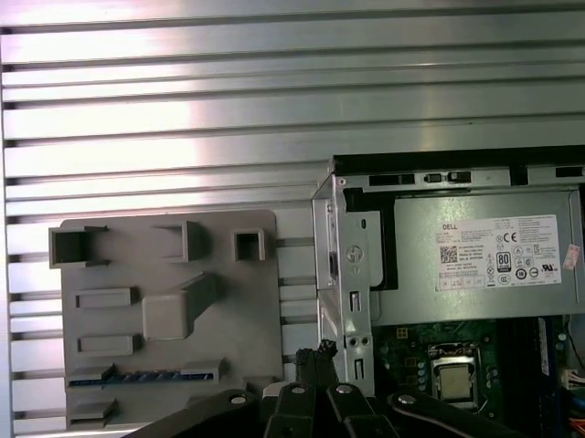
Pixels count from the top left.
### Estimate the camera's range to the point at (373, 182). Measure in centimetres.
~20.9 centimetres

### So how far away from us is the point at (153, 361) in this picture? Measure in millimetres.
~361 millimetres

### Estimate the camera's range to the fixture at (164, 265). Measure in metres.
~0.365 metres

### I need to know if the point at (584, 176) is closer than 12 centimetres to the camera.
Nope

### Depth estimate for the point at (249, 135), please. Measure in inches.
~14.8 inches

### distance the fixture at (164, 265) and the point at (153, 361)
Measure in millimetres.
~97 millimetres

